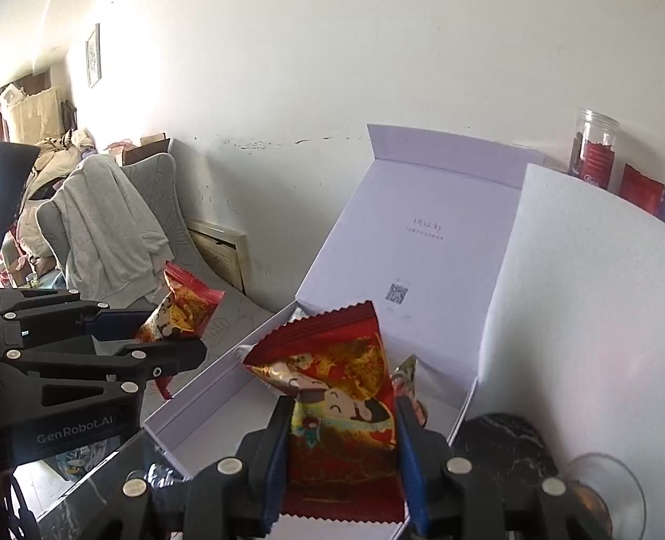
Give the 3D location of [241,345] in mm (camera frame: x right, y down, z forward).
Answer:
(-92, 74, 314)

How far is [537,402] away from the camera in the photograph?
0.257 m

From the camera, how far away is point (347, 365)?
0.350 ft

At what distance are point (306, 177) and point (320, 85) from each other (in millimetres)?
202

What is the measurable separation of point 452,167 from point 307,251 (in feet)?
1.508

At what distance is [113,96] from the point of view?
1.189 m

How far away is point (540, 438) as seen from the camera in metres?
0.256

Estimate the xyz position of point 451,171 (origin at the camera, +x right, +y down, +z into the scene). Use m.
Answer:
(0.147, -0.128, 0.379)

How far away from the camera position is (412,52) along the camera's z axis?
1.400ft

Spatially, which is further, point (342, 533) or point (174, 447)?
point (174, 447)

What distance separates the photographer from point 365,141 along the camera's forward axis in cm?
55.6

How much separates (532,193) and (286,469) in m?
0.250

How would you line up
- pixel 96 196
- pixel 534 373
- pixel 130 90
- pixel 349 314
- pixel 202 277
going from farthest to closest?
pixel 130 90 → pixel 202 277 → pixel 96 196 → pixel 534 373 → pixel 349 314

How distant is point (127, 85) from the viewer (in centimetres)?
105.5

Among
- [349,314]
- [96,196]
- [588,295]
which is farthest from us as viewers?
[96,196]

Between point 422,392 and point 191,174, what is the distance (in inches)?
38.13

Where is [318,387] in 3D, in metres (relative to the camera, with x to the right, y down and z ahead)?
(-0.005, 0.038, 0.102)

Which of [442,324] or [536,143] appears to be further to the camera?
[536,143]

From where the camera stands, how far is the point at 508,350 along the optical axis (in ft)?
0.850

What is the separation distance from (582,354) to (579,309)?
0.128 ft

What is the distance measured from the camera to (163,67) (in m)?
0.844

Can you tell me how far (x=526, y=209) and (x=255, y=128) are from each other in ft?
2.160

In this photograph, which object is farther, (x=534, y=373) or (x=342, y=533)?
(x=534, y=373)
